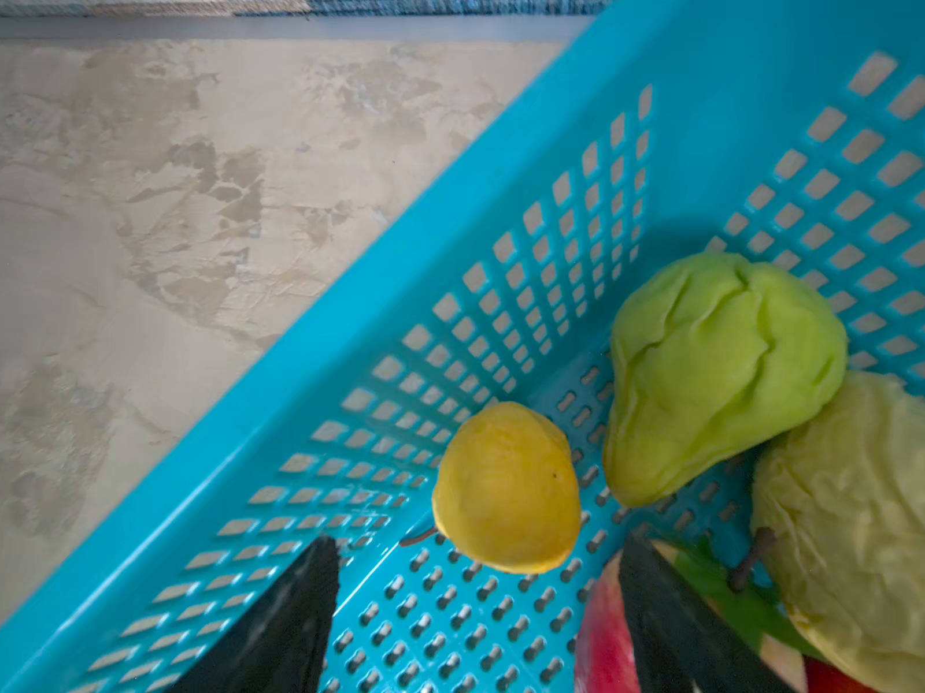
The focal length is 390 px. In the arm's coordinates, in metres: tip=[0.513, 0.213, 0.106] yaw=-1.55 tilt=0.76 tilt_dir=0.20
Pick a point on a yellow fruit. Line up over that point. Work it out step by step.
Yellow fruit: pixel (506, 509)
Spot straight below the gripper: (490, 540)
Gap right in the image ≈ 0.005 m
Gap up in the image ≈ 0.009 m
Image right, in the arm's axes = (cos(yaw), sin(yaw)) = (cos(-1.55), sin(-1.55)) = (0.021, -1.000)
Image up, in the arm's axes = (-sin(yaw), cos(yaw)) = (1.000, 0.021)
Move = gap right × image right + gap up × image up = 0.005 × (0.021, -1.000) + 0.009 × (1.000, 0.021) = (0.009, -0.005) m
Target = tip + move = (0.513, 0.213) + (0.009, -0.005) = (0.522, 0.208) m
Length of the move = √(0.009² + (-0.005)²) = 0.010 m
Lined up to begin with (within 0.02 m)? 0.010 < 0.02, so yes
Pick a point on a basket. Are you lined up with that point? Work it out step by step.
Basket: pixel (815, 136)
Spot straight below the gripper: (490, 540)
Gap right in the image ≈ 0.101 m
Gap up in the image ≈ 0.109 m
Image right, in the arm's axes = (cos(yaw), sin(yaw)) = (cos(-1.55), sin(-1.55)) = (0.021, -1.000)
Image up, in the arm's axes = (-sin(yaw), cos(yaw)) = (1.000, 0.021)
Move = gap right × image right + gap up × image up = 0.101 × (0.021, -1.000) + 0.109 × (1.000, 0.021) = (0.111, -0.099) m
Target = tip + move = (0.513, 0.213) + (0.111, -0.099) = (0.624, 0.114) m
Length of the move = √(0.111² + (-0.099)²) = 0.149 m
Lined up (within 0.02 m)? 0.149 ≥ 0.02, so no
